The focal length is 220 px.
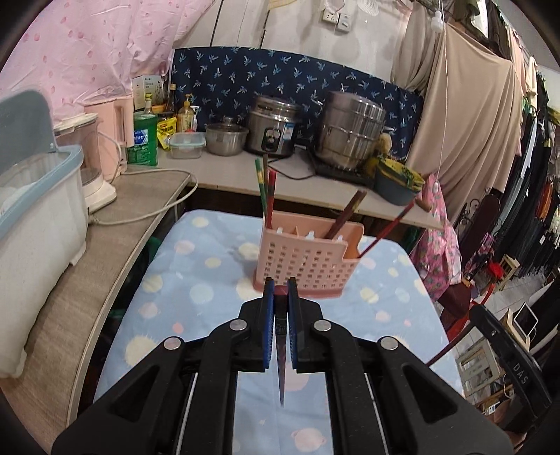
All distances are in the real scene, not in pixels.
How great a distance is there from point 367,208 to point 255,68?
87.4cm

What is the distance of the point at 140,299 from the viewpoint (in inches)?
12.41

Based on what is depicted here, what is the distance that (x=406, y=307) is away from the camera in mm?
416

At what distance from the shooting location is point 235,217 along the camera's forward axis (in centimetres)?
57.7

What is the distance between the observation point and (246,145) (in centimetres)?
91.4

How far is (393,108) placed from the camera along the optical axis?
969 mm

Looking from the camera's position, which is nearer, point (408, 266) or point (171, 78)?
point (408, 266)

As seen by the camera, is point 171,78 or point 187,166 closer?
point 187,166

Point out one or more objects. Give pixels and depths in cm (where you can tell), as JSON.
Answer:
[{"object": "pink perforated utensil holder", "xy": [308, 259], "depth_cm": 34.9}, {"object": "counter", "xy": [224, 175], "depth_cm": 68.9}, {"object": "dark red chopstick", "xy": [281, 371]}, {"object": "planet-print tablecloth", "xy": [196, 280], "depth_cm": 38.6}, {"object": "white tub", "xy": [35, 228]}]

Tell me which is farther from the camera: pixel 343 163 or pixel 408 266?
pixel 343 163

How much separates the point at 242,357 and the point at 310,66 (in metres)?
1.195

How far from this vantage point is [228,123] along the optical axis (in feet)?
2.631

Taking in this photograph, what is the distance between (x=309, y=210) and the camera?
785 mm

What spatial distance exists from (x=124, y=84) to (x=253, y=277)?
0.919 meters

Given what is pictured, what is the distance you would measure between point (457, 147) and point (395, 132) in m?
0.449

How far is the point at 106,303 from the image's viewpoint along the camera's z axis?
228 millimetres

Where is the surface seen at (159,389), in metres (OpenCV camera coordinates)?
(-0.035, 0.046, 0.041)

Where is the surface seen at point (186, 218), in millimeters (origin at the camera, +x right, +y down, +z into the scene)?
(-249, -22, 531)
